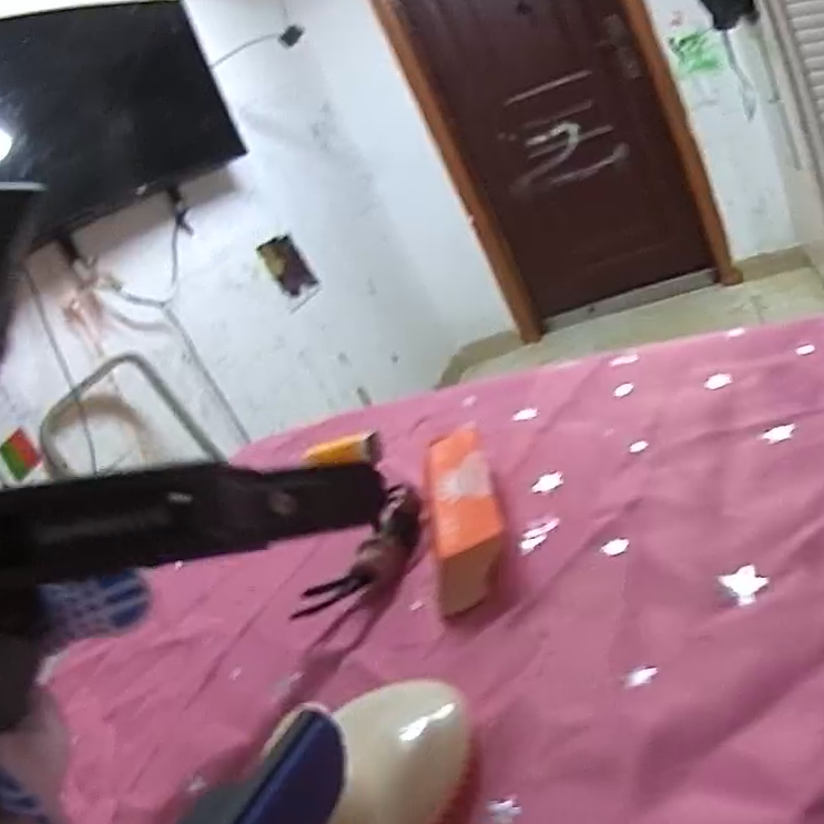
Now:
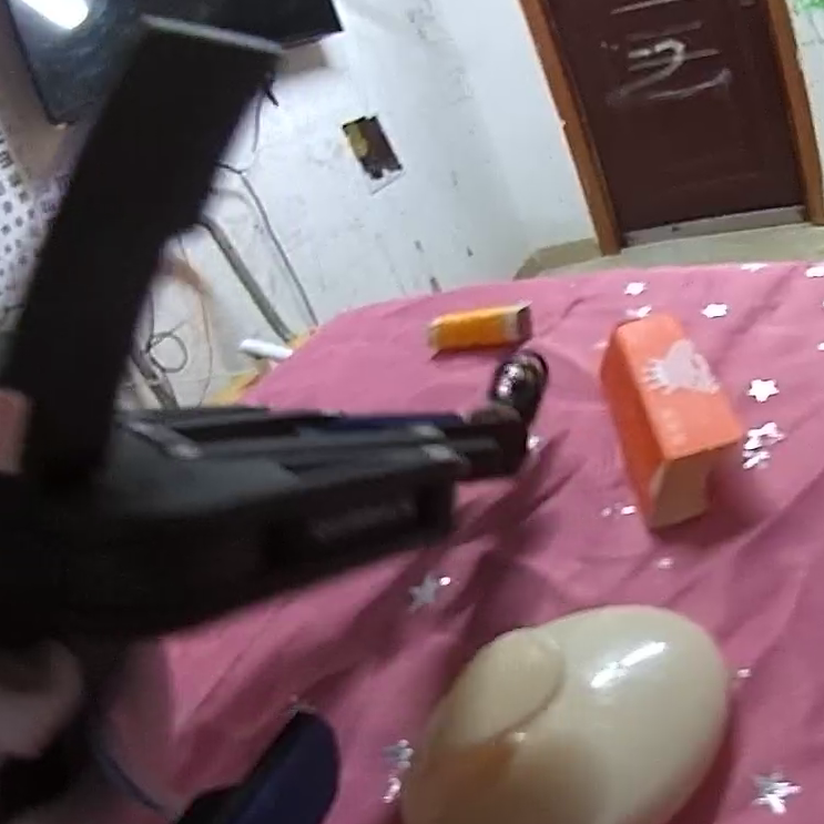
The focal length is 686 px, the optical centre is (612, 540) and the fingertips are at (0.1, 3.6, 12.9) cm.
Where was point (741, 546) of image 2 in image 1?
[506, 622]
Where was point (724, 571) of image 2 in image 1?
[490, 644]
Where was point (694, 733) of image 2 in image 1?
[445, 774]
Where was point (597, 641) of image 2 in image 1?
[377, 711]
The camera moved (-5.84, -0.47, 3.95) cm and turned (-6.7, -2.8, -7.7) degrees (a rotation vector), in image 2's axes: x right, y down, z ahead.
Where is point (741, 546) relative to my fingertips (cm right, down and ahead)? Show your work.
In image 1: (506, 622)
Lens distortion: small
Corrected for the turn = (506, 622) rotated by (6.7, 2.8, 7.7) degrees = (536, 529)
Disparity in x = 536 - 741 = -205 px
Pixels from centre = 536 - 612 = -76 px
Depth = (focal length * move right - pixels from centre * move ahead) / disparity = (686 * (-5.84) - (-76) * 3.95) / (-205) = (-4006.24 - (-300.2)) / (-205) = -3706.04 / (-205) = 18.1 cm
Right of the camera = (x - centre x) * depth / focal length = (741 - 612) * 18.1 / 686 = 3.4 cm
Down from the camera = (y - centre y) * depth / focal length = (546 - 540) * 18.1 / 686 = 0.2 cm
Offset = (right, down, depth) - fingertips = (3.4, 0.2, 18.1) - (0.1, 3.6, 12.9) = (3.3, -3.4, 5.2) cm
Is that point where the fingertips would close? no
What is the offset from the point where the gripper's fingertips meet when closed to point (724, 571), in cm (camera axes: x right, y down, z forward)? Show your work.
In image 1: (490, 644)
Lens distortion: small
Corrected for the turn = (490, 644) rotated by (6.7, 2.8, 7.7) degrees = (518, 548)
Disparity in x = 518 - 724 = -206 px
Pixels from centre = 518 - 612 = -94 px
Depth = (focal length * move right - pixels from centre * move ahead) / disparity = (686 * (-5.84) - (-94) * 3.95) / (-206) = (-4006.24 - (-371.3)) / (-206) = -3634.94 / (-206) = 17.6 cm
Right of the camera = (x - centre x) * depth / focal length = (724 - 612) * 17.6 / 686 = 2.9 cm
Down from the camera = (y - centre y) * depth / focal length = (571 - 540) * 17.6 / 686 = 0.8 cm
Offset = (right, down, depth) - fingertips = (2.9, 0.8, 17.6) - (0.1, 3.6, 12.9) = (2.8, -2.8, 4.7) cm
Is that point where the fingertips would close? no
